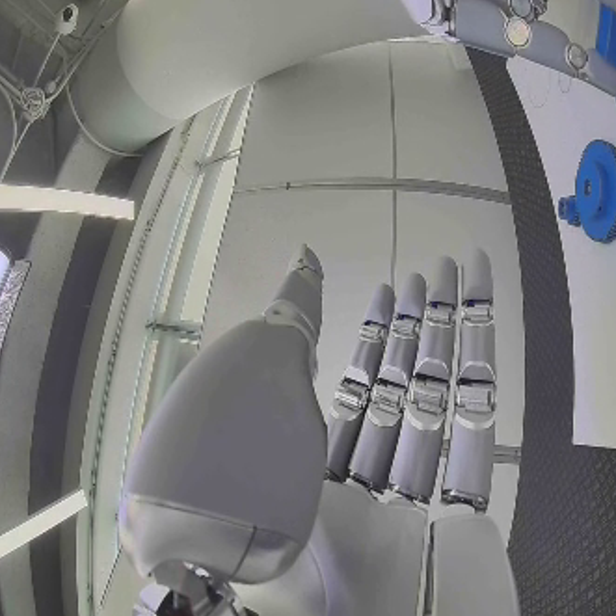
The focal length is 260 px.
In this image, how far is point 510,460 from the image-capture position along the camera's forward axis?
2.342 ft

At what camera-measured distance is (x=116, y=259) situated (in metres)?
1.430

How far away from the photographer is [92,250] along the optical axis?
143.2cm

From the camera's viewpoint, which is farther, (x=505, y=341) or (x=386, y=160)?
(x=386, y=160)

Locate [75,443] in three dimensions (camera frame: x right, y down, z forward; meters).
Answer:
(-1.585, 0.710, 1.162)

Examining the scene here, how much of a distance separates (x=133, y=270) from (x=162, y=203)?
486 millimetres

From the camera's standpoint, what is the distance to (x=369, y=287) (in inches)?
39.73

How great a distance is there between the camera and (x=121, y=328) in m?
1.456

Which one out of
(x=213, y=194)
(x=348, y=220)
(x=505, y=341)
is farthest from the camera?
(x=213, y=194)

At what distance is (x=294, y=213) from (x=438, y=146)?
75.6 centimetres

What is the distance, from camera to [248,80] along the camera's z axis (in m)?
1.353

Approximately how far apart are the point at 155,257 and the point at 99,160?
82.8 centimetres

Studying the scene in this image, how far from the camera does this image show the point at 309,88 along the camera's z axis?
1376mm

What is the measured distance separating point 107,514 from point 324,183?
7.561 ft

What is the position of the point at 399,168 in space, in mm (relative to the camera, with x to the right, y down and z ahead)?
(428, -529, 1092)

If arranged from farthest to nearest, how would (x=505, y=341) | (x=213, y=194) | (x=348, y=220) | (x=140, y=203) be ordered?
(x=213, y=194)
(x=140, y=203)
(x=348, y=220)
(x=505, y=341)

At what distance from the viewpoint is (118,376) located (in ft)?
4.693

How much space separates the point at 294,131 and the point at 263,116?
0.951 ft

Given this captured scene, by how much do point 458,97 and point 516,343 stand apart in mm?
1065

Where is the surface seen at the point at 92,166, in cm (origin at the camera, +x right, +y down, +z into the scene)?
(-163.9, -92.3, 141.7)

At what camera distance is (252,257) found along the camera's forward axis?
1.221 m

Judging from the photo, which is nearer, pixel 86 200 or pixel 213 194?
pixel 86 200

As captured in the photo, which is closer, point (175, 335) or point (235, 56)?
point (235, 56)
